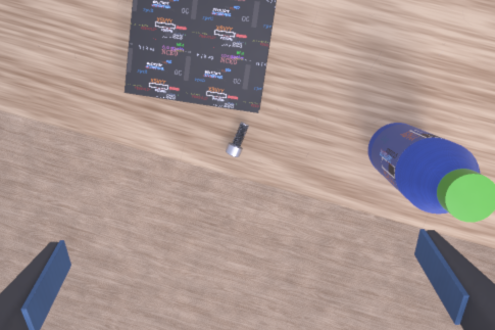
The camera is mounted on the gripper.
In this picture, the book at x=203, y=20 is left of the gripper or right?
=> To reach the book at x=203, y=20, the hand has to go left.
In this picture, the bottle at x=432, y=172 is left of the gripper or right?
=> To reach the bottle at x=432, y=172, the hand has to go right.
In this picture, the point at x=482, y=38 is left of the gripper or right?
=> To reach the point at x=482, y=38, the hand has to go right.
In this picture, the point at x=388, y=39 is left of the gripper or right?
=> To reach the point at x=388, y=39, the hand has to go right.
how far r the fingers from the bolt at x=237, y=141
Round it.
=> The bolt at x=237, y=141 sits 29 cm from the gripper's fingertips.
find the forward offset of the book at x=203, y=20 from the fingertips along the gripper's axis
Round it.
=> To be level with the book at x=203, y=20, the gripper must still advance 29 cm.
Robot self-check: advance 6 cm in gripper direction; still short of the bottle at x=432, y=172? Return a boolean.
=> true
